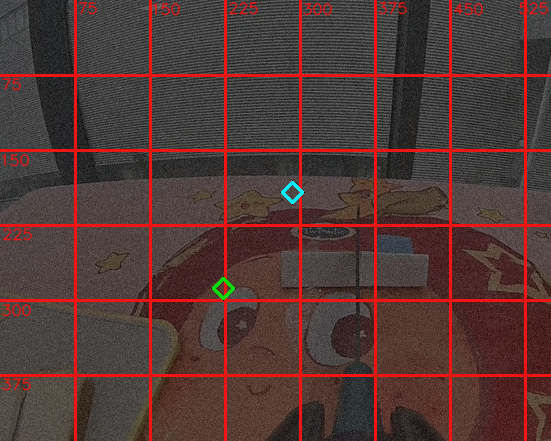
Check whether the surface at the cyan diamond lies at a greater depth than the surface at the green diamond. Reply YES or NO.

YES.

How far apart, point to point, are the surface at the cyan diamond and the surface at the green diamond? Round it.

Roughly 19 cm.

